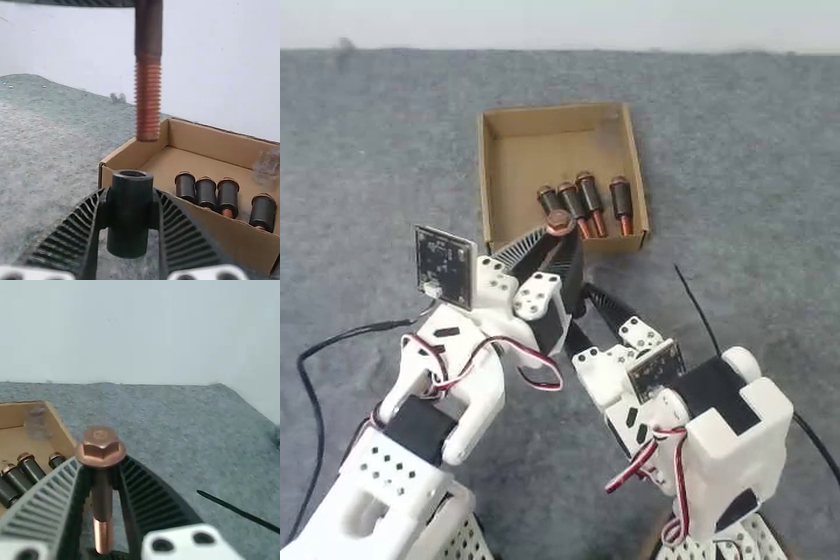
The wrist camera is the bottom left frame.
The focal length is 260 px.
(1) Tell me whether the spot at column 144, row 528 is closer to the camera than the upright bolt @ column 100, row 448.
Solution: Yes.
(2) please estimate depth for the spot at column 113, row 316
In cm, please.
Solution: 52.9 centimetres.
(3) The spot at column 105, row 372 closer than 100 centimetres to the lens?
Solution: Yes.
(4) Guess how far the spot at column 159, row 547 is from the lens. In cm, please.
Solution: 7.5 centimetres.
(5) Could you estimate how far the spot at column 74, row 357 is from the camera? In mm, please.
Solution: 547 millimetres.
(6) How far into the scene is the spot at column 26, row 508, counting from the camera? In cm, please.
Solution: 8.7 centimetres.
